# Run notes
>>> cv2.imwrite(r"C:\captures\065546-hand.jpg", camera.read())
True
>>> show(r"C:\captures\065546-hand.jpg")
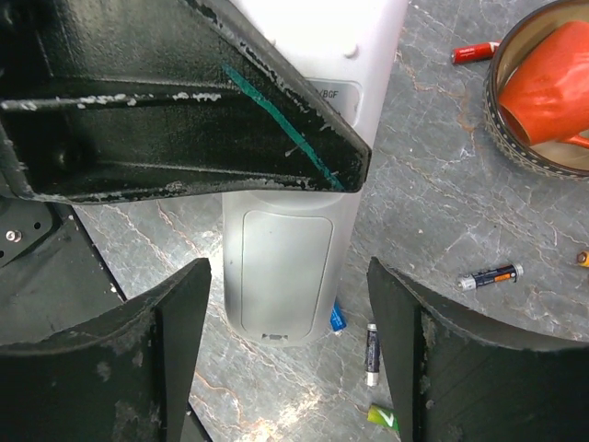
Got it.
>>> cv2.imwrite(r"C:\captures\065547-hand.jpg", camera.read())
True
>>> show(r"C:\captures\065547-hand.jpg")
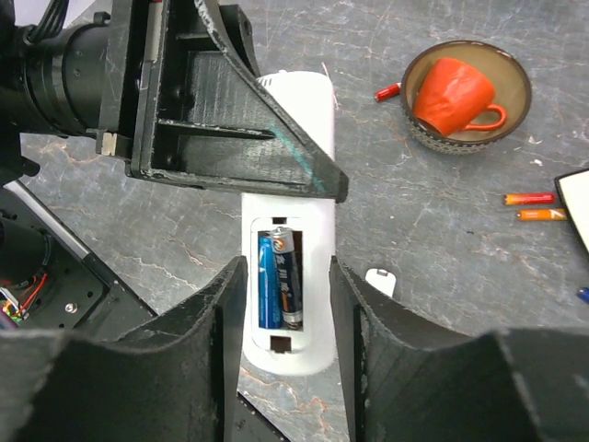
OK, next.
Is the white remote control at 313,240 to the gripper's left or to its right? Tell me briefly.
The answer is right.
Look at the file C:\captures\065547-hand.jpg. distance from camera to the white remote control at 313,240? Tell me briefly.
I'd say 16.1 cm.
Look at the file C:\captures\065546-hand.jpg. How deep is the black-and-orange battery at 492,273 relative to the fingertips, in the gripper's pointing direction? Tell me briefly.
Around 4.6 cm to go.
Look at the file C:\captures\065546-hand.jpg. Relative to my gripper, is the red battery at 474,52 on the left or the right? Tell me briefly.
It's right for the red battery at 474,52.
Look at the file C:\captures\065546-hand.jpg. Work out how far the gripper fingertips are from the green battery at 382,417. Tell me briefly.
About 16.2 cm straight-line.
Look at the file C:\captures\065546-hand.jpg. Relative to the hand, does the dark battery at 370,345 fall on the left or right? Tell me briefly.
Right for the dark battery at 370,345.
